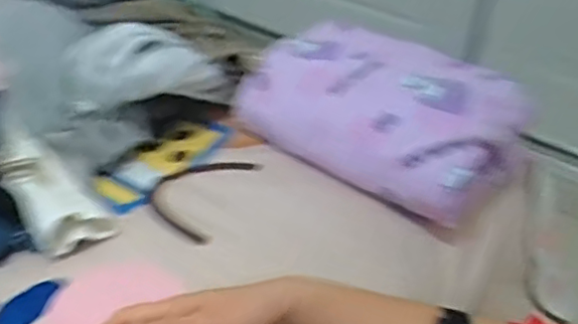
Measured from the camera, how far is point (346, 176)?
0.679 metres

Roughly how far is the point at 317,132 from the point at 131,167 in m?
0.217

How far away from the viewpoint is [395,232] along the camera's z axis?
650 millimetres

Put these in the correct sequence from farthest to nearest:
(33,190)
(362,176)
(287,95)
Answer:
(287,95), (362,176), (33,190)

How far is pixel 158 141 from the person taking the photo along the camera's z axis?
75.4cm

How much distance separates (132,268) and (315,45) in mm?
368

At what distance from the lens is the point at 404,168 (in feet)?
2.058

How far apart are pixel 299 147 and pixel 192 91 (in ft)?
0.478

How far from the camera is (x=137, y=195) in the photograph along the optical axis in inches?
27.06

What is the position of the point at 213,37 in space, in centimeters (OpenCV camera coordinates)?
(-9.7, -16.1, 79.8)

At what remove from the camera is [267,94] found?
29.39 inches

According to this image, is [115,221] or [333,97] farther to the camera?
[333,97]

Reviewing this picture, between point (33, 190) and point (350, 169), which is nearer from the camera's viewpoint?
point (33, 190)

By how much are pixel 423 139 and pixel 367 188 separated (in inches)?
3.23

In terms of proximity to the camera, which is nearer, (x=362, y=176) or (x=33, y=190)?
(x=33, y=190)

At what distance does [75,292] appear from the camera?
55.2 centimetres

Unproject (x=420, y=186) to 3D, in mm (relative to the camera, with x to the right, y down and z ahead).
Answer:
(133, 25, 623)

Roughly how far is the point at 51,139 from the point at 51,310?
7.60 inches

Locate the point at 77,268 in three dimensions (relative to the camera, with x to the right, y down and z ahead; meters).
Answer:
(-0.197, 0.099, 0.573)

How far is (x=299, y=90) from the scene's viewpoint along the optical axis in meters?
0.722

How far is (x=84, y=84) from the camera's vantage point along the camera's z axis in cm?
68.1

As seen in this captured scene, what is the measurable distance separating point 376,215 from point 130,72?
31.3 centimetres

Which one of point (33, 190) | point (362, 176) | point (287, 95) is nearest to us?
point (33, 190)
